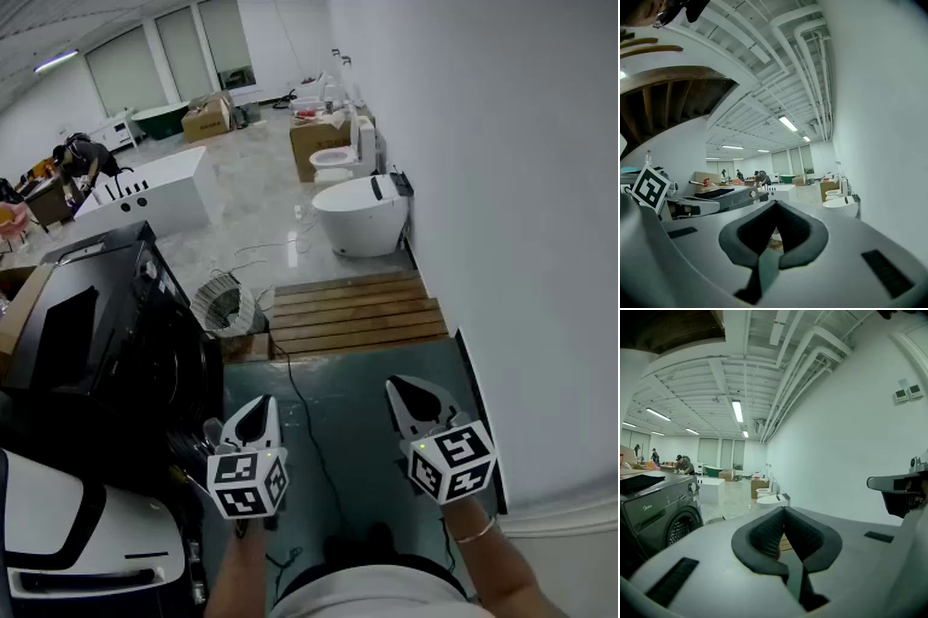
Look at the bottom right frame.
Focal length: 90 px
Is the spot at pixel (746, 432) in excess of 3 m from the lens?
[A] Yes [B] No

[A]

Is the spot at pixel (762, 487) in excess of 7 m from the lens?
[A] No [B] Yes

[A]

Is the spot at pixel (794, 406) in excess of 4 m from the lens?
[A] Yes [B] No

[B]

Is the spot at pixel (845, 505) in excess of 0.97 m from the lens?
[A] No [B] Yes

[A]

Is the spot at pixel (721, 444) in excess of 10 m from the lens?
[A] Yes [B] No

[B]

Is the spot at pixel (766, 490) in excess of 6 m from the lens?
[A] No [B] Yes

[A]

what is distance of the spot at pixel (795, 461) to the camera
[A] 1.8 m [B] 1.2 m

[A]

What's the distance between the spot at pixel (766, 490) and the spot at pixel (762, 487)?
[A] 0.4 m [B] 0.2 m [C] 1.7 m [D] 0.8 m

[A]

